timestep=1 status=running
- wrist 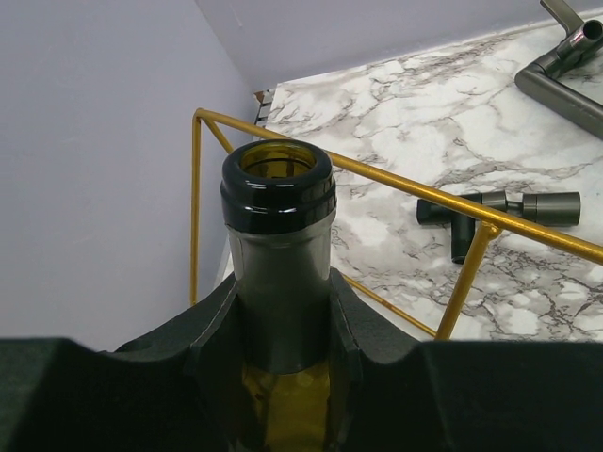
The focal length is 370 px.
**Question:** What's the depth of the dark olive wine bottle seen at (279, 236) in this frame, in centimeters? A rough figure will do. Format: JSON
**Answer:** {"answer_cm": 9}

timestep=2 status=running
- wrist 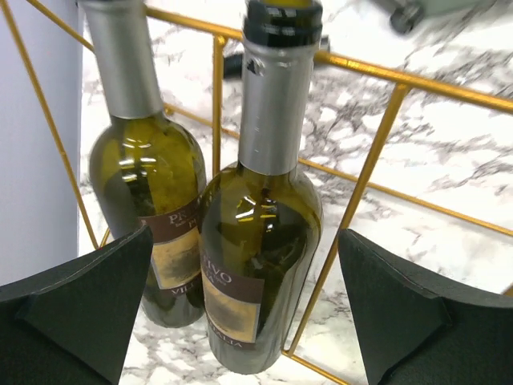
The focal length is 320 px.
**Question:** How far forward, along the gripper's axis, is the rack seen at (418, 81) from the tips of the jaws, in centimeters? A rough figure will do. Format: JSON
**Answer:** {"answer_cm": 3}

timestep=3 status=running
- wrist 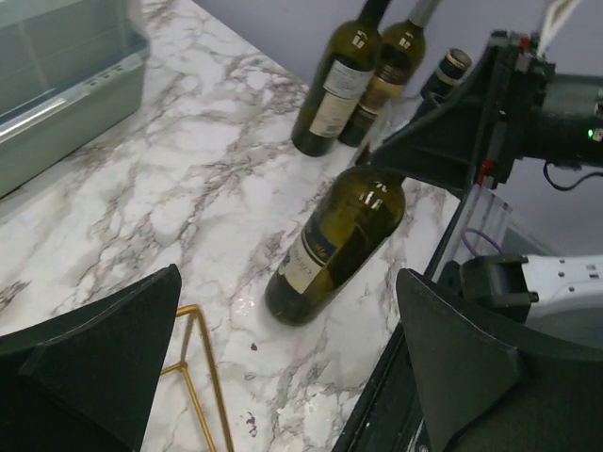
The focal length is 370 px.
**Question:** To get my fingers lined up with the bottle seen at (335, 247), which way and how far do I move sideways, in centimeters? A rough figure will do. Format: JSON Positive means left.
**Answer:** {"left_cm": -3}

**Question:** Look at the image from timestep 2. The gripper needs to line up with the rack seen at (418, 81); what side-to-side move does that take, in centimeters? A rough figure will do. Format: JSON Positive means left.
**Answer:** {"left_cm": -7}

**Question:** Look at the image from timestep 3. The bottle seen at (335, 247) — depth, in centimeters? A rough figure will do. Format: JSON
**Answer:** {"answer_cm": 34}

